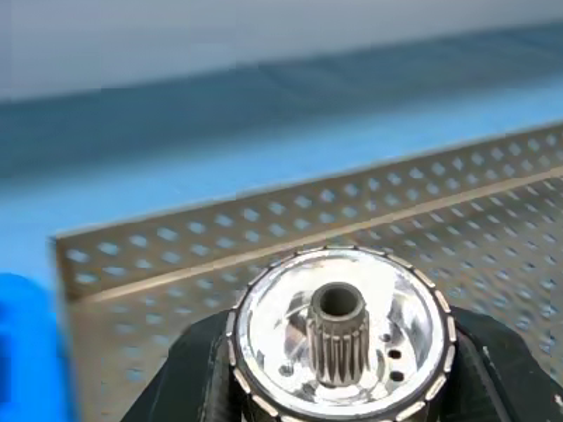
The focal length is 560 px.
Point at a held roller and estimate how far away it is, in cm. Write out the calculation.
Pixel: (340, 366)
Endpoints: (239, 387), (454, 344)
Size in pixels = √((454 - 239)² + (387 - 344)²) = 219 px
True size ≈ 3.2 cm
Depth = focal length · true size / size in pixels = 560 · 3.2 / 219 = 8.2 cm
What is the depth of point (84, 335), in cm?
27.7
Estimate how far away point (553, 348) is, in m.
0.270
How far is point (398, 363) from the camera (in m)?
0.083
